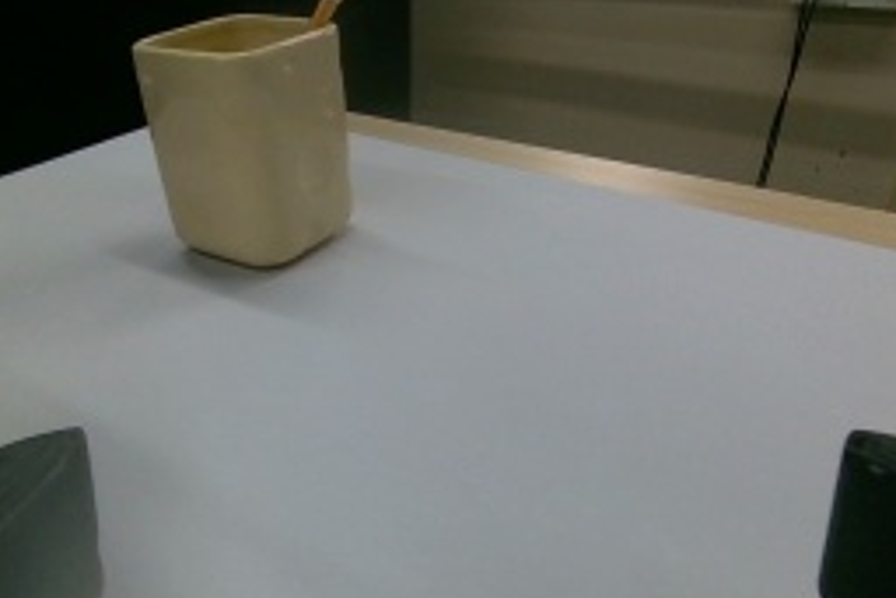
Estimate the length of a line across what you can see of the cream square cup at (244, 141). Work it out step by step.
True size ≈ 9.9 cm
Edges: (154, 150), (345, 131)
Apparent size = sqrt((345 - 154)^2 + (150 - 131)^2) = 192 px
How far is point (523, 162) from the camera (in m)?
0.570
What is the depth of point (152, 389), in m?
0.325
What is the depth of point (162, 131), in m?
0.381
